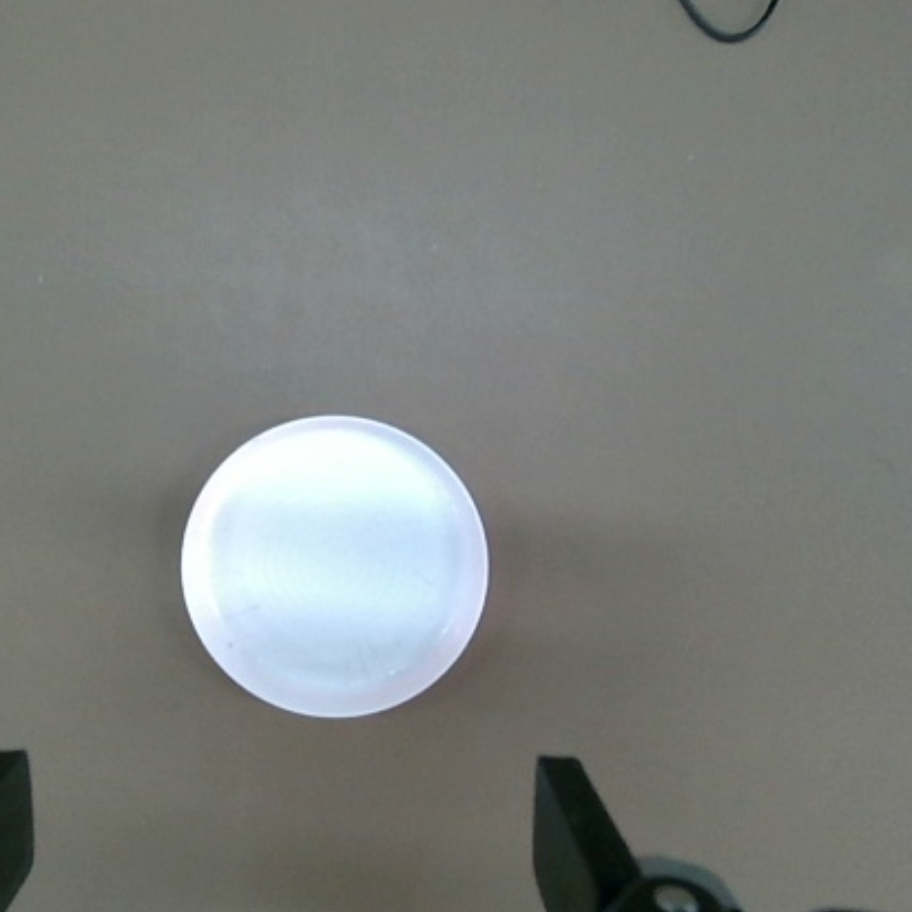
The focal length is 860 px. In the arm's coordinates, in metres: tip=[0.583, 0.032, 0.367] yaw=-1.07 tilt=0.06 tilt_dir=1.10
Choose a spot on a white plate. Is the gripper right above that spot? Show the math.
White plate: pixel (335, 539)
Spot straight below the gripper: (345, 524)
Gap right in the image ≈ -0.006 m
Gap up in the image ≈ -0.008 m
Image right, in the arm's axes = (cos(yaw), sin(yaw)) = (cos(-1.07), sin(-1.07)) = (0.480, -0.877)
Image up, in the arm's axes = (-sin(yaw), cos(yaw)) = (0.877, 0.480)
Move = gap right × image right + gap up × image up = -0.006 × (0.480, -0.877) + (-0.008) × (0.877, 0.480) = (-0.010, 0.001) m
New position = tip + move = (0.583, 0.032) + (-0.010, 0.001) = (0.573, 0.033) m
Distance to move = √((-0.010)² + 0.001²) = 0.010 m
Lined up (within 0.02 m)? 0.010 < 0.02, so yes
